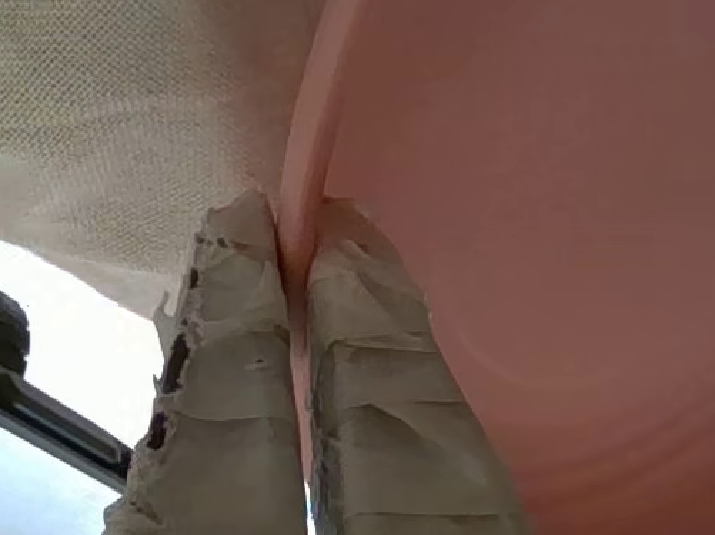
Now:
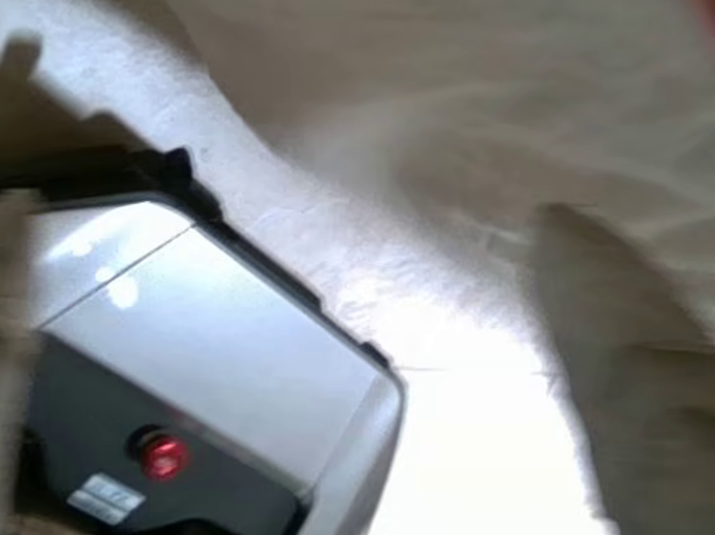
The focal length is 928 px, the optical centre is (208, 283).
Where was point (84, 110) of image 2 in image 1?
out of view
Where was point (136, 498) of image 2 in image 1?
out of view
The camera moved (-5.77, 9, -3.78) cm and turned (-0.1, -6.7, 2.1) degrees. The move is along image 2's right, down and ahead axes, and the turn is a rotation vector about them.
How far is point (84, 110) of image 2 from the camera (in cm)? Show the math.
Same point in image 1: out of view, so can't triangulate
Estimated depth ≈ 72.3 cm
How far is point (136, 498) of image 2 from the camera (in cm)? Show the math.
Same point in image 1: out of view, so can't triangulate
Estimated depth ≈ 57.9 cm
